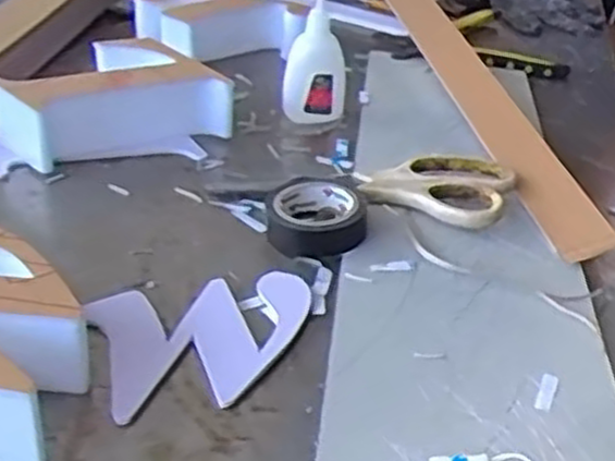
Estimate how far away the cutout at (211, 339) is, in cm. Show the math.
Edge pixels: (85, 320), (305, 282)
Actual size ~ 10.6 cm
Size in pixels = sqrt((305 - 85)**2 + (320 - 282)**2) = 223 px
Focal length ~ 840 px
Depth = focal length * actual size / size in pixels = 840 * 10.6 / 223 = 39.9 cm
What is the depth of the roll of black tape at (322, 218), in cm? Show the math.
Edge pixels: (266, 218), (367, 218)
Actual size ~ 5.8 cm
Size in pixels = 367 - 266 = 101 px
Depth = focal length * actual size / size in pixels = 840 * 5.8 / 101 = 48.2 cm
